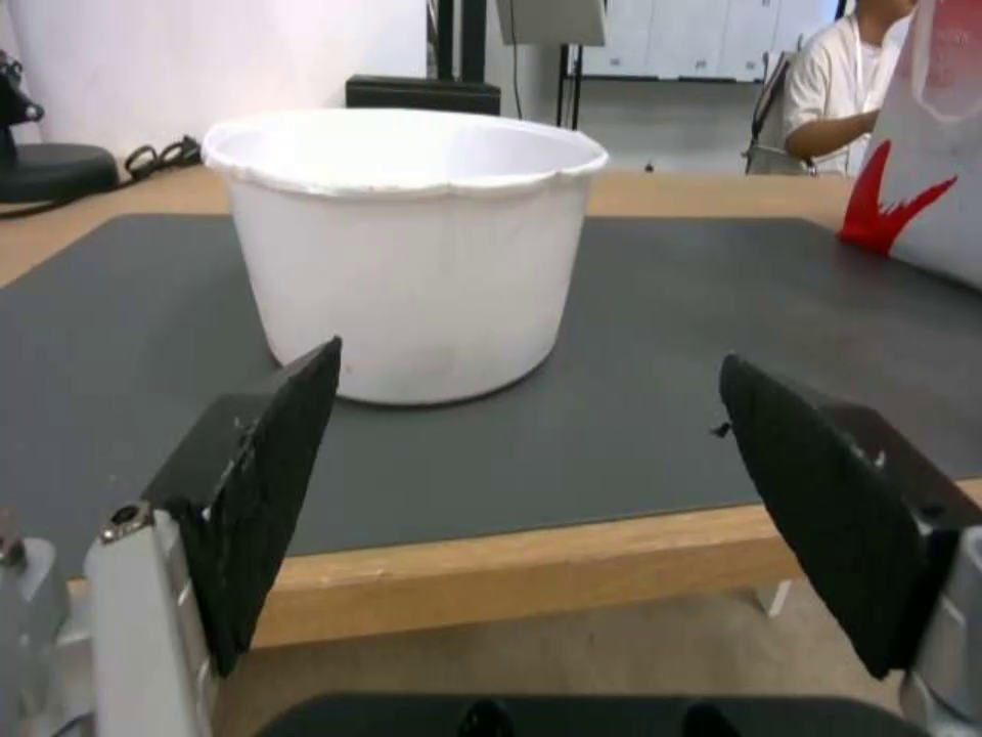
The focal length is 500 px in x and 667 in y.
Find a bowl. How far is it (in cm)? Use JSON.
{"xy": [404, 246], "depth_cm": 22.6}
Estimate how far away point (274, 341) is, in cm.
28.1
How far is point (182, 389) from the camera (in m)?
0.27
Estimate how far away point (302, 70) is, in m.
0.72
